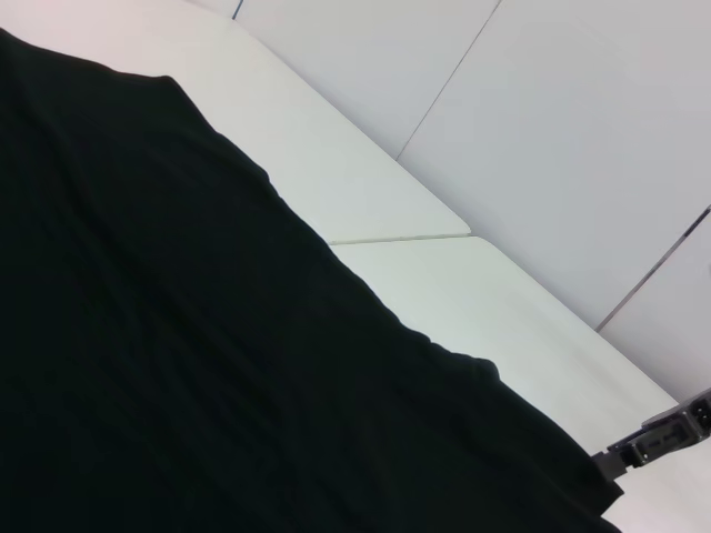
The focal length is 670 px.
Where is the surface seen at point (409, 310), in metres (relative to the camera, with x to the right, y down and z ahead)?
(0.058, 0.037, 0.636)

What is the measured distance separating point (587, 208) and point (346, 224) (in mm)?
367

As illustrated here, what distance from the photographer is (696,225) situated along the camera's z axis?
834mm

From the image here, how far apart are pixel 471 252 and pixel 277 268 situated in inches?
15.72

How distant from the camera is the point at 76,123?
55.1 centimetres

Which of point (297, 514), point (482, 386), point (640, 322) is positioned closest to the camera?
point (297, 514)

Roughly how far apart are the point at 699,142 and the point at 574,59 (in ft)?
0.613

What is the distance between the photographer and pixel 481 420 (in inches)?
20.36

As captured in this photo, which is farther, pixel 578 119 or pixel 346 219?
pixel 578 119

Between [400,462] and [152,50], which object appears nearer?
[400,462]

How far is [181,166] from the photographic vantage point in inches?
23.40

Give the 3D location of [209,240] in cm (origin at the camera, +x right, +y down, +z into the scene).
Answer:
(-10.7, -2.4, 52.4)

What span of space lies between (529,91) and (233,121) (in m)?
0.410

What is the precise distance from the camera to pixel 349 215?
2.440ft

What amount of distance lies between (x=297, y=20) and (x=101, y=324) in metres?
0.838

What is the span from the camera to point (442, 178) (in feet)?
3.290

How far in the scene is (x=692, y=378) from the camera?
33.61 inches

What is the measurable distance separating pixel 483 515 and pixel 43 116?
43.3cm

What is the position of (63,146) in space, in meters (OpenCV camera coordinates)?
(-0.212, -0.093, 0.510)

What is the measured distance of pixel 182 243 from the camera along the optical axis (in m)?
0.500

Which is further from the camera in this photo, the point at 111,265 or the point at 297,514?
the point at 111,265

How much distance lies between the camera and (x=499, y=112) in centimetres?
94.6

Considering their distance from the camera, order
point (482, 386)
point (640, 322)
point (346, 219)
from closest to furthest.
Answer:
point (482, 386)
point (346, 219)
point (640, 322)
